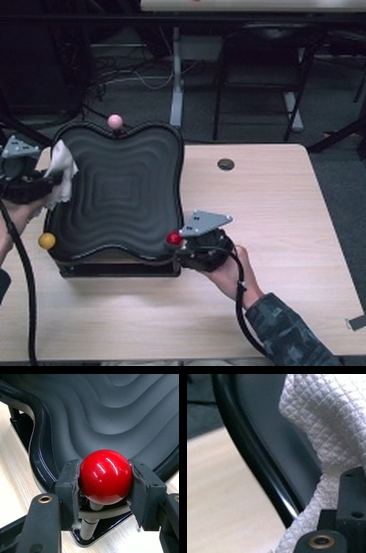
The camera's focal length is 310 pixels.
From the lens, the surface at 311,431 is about 11.6 cm away.
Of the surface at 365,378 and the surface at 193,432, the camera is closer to the surface at 365,378.
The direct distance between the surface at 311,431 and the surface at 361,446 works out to 2.9 cm.
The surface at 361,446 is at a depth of 9.0 cm.
